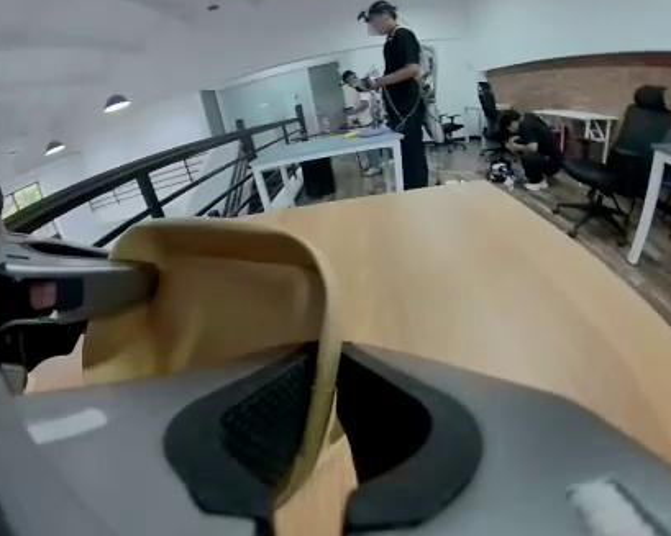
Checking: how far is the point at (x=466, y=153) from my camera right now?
337.7 cm
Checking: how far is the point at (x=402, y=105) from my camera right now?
154.4 cm
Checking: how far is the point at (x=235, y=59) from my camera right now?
343.8 cm
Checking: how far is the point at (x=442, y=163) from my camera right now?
319.7 cm
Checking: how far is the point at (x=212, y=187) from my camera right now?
377.2 cm
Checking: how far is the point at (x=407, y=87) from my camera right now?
145.9 cm
